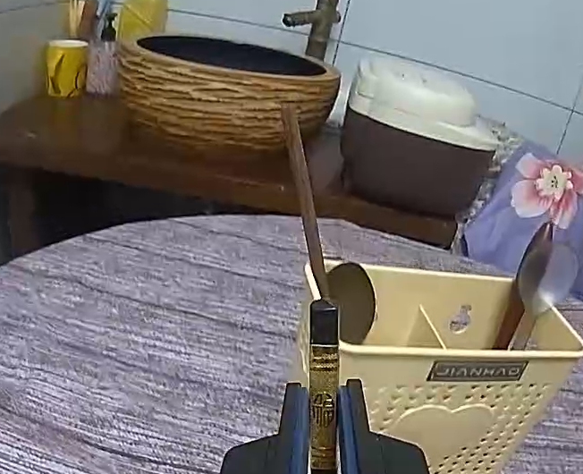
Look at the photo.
(1) Does the spot at pixel (407, 80) appear closer to the camera than the spot at pixel (544, 386) in this picture? Answer yes or no.
Solution: No.
(2) camera to the spot at pixel (399, 14) distance pls
In mm, please. Leave out the unit.
Solution: 1107
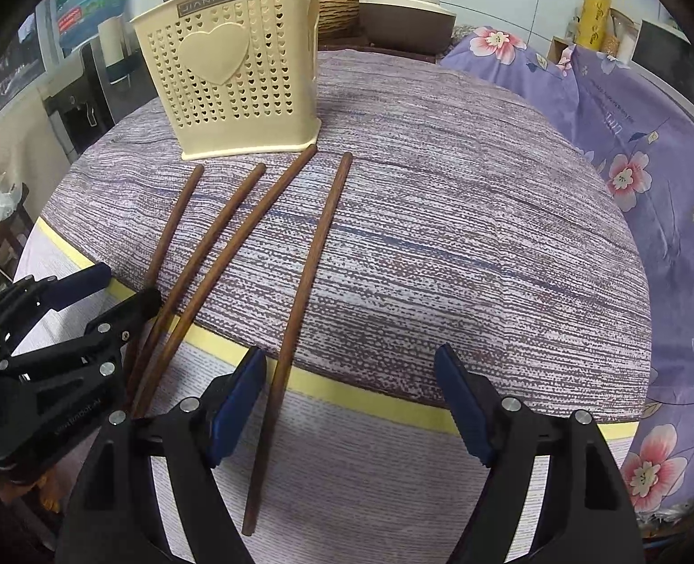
(3) Does the spot at pixel (422, 174) appear closer to the camera than the spot at pixel (564, 321) in this picture? Answer yes or no.
Solution: No.
(4) camera to the spot at pixel (322, 380) distance pls
In mm, please. Leave out the unit.
Solution: 118
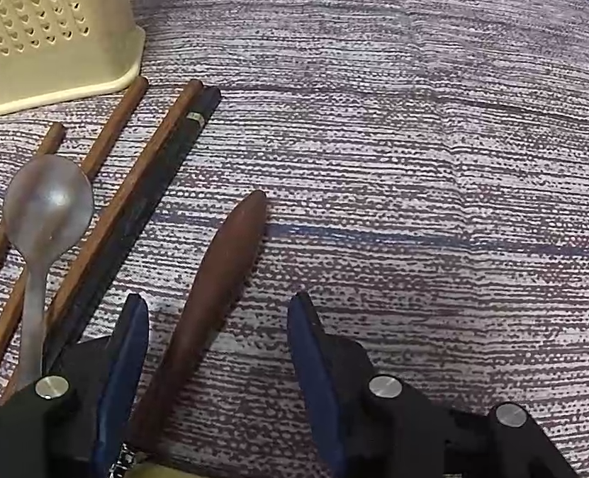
(5) Does the spot at pixel (34, 406) appear closer to the camera than the spot at pixel (368, 220) in this picture? Answer yes or no.
Solution: Yes.
(6) camera to the spot at pixel (65, 218) distance pls
In mm, please. Leave out the unit.
Solution: 139
